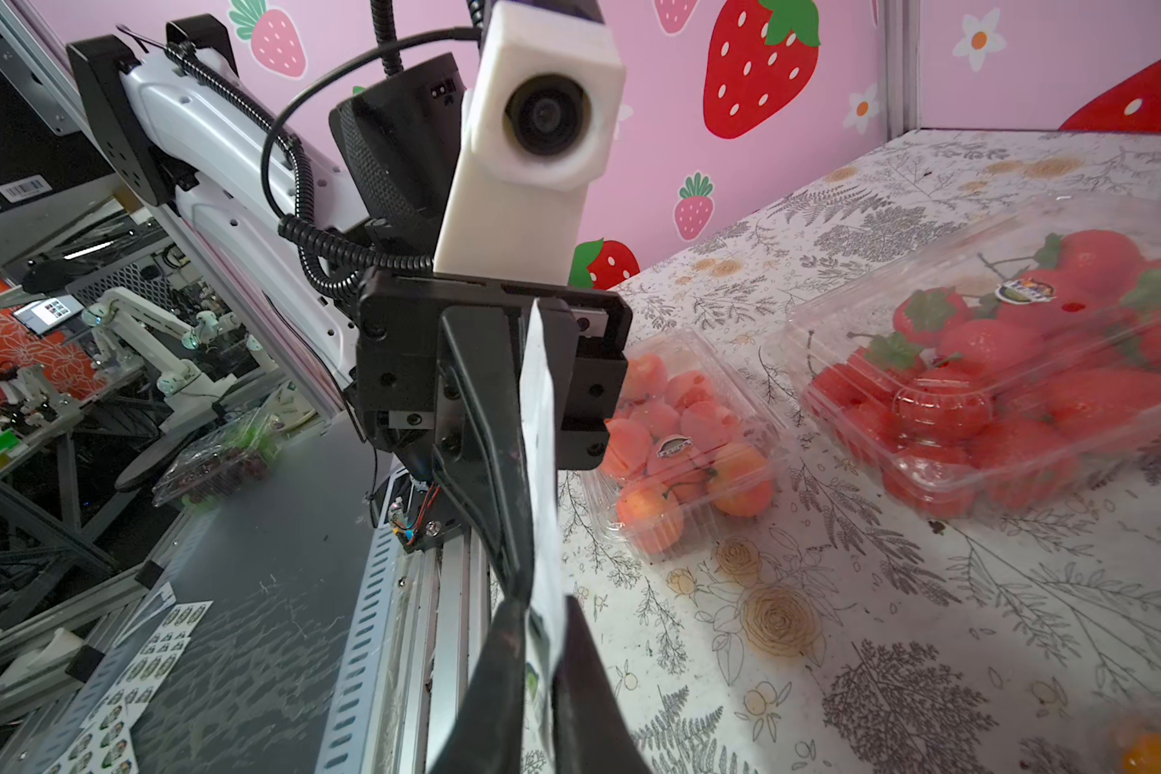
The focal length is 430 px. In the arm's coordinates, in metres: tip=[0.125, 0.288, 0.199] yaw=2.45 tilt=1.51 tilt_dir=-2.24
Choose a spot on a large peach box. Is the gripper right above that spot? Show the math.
Large peach box: pixel (679, 449)
Going straight down, the gripper lands at: (537, 626)
Error right in the picture ≈ 0.052 m
Error up in the picture ≈ 0.183 m
Picture right, in the arm's axes = (cos(yaw), sin(yaw)) = (cos(2.45), sin(2.45)) = (-0.770, 0.638)
Picture up, in the arm's axes = (-sin(yaw), cos(yaw)) = (-0.638, -0.770)
Move = error right × picture right + error up × picture up = 0.052 × (-0.770, 0.638) + 0.183 × (-0.638, -0.770) = (-0.157, -0.108) m
Target = tip + move = (0.125, 0.288) + (-0.157, -0.108) = (-0.032, 0.180) m
Length of the move = √((-0.157)² + (-0.108)²) = 0.191 m
Lined up (within 0.02 m)? 0.191 ≥ 0.02, so no
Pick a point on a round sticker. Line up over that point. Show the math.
Round sticker: pixel (1025, 292)
Going straight down, the gripper lands at: (537, 626)
Error right in the picture ≈ 0.250 m
Error up in the picture ≈ 0.172 m
Picture right, in the arm's axes = (cos(yaw), sin(yaw)) = (cos(2.45), sin(2.45)) = (-0.770, 0.638)
Picture up, in the arm's axes = (-sin(yaw), cos(yaw)) = (-0.638, -0.770)
Move = error right × picture right + error up × picture up = 0.250 × (-0.770, 0.638) + 0.172 × (-0.638, -0.770) = (-0.302, 0.027) m
Target = tip + move = (0.125, 0.288) + (-0.302, 0.027) = (-0.177, 0.315) m
Length of the move = √((-0.302)² + 0.027²) = 0.303 m
Lined up before moving (within 0.02 m)? 0.303 ≥ 0.02, so no
